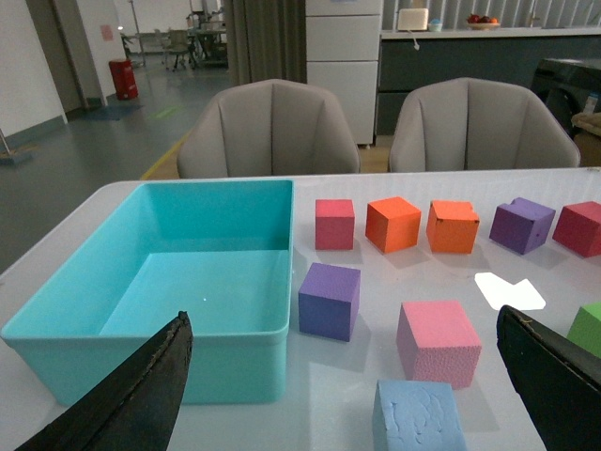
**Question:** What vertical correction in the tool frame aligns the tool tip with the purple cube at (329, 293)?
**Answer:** 18.7 cm down

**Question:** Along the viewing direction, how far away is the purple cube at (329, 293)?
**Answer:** 39.8 cm

